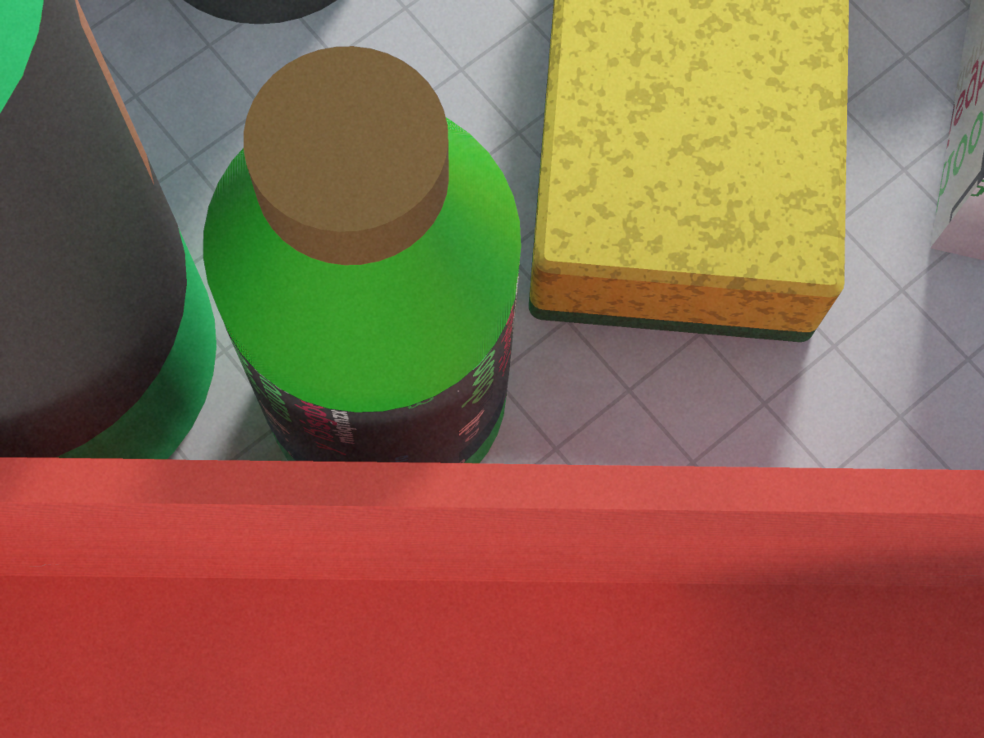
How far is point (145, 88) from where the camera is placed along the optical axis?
1.203ft

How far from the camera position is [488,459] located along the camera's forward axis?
340mm

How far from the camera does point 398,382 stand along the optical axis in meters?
0.253

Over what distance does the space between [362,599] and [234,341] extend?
0.083m

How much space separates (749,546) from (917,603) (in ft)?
0.197

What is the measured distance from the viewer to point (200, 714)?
12.57 inches

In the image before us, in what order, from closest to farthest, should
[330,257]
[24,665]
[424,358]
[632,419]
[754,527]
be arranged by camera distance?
[330,257]
[424,358]
[754,527]
[24,665]
[632,419]

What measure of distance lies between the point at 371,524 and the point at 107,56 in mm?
157

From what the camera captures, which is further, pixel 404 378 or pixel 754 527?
pixel 754 527

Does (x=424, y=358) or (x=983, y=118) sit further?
(x=983, y=118)

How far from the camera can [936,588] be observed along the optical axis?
330 mm

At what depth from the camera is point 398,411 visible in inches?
10.50

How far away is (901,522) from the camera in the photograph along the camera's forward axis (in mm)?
269

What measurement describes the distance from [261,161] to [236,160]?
4.0 centimetres

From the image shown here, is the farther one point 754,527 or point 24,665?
point 24,665

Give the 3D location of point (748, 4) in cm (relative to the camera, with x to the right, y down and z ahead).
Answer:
(5.7, -8.1, 34.0)

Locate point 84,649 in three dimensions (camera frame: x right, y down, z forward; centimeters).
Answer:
(-8.6, 5.9, 32.3)

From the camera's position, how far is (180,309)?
30.4cm

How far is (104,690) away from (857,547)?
157 millimetres

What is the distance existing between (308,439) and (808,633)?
0.381 ft

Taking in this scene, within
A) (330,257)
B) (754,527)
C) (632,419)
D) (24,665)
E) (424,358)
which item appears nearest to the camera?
(330,257)

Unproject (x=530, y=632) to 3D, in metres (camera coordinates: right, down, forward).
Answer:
(0.008, 0.056, 0.326)

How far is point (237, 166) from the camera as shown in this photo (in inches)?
10.13
